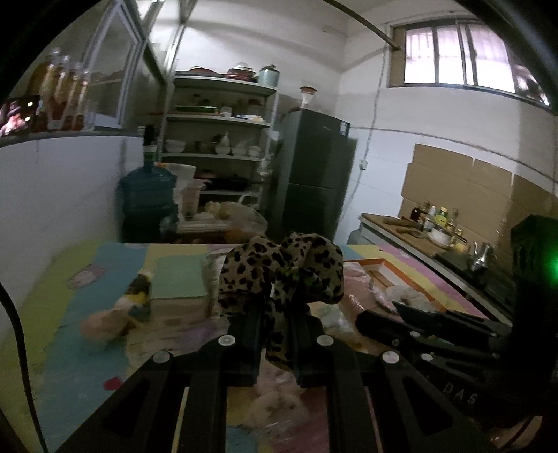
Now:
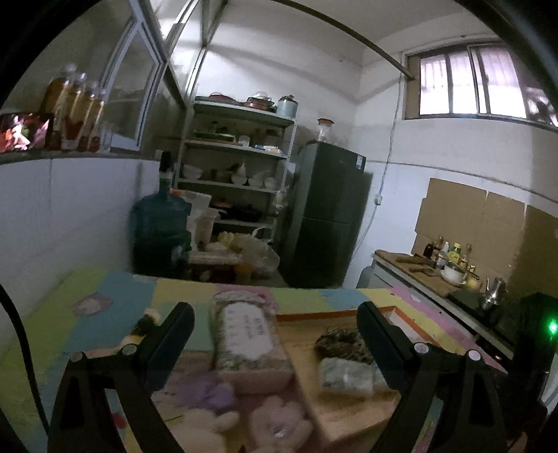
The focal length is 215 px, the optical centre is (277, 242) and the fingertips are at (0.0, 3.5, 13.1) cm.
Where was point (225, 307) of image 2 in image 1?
[216, 258]
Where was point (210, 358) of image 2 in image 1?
[205, 305]
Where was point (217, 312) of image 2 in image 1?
[209, 264]
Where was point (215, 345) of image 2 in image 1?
[209, 292]
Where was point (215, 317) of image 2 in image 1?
[207, 269]
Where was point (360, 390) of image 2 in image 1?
[356, 334]
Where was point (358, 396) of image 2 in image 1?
[355, 340]
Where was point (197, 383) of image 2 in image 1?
[194, 331]
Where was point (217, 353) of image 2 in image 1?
[212, 300]
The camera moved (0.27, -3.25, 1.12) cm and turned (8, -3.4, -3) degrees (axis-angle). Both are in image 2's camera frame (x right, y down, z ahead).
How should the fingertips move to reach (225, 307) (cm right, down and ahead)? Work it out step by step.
Match in image 1: (216, 258)
Lens distortion: too large to triangulate
Depth: about 29.9 cm
Right of the camera: about -7.7 cm
Down from the camera: about 9.5 cm
Offset = (right, down, depth) - fingertips = (-7.7, 9.5, 29.9) - (0.0, 3.5, 13.1) = (-7.7, 6.0, 16.8) cm
Would closing now pinch that exact spot? no
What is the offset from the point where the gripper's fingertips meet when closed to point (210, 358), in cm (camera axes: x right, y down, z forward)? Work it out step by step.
Match in image 1: (205, 305)
Lens distortion: too large to triangulate
Depth: about 20.2 cm
Right of the camera: about -7.3 cm
Down from the camera: about 12.6 cm
Offset = (right, down, depth) - fingertips = (-7.3, 12.6, 20.2) - (0.0, 3.5, 13.1) = (-7.3, 9.1, 7.1) cm
Would closing now pinch that exact spot? no
